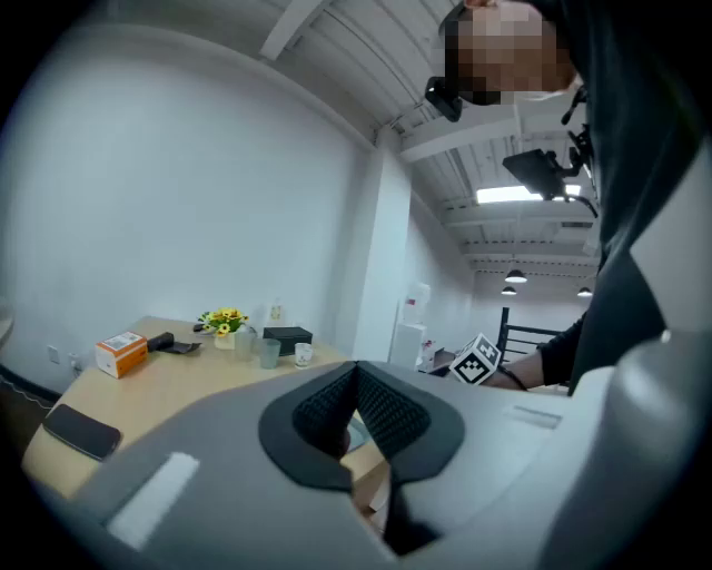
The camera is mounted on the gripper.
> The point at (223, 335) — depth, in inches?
21.1 in
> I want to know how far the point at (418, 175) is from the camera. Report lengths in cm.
228.5 cm
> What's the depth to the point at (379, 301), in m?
1.493 m
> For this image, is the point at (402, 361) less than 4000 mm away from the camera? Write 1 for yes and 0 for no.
1
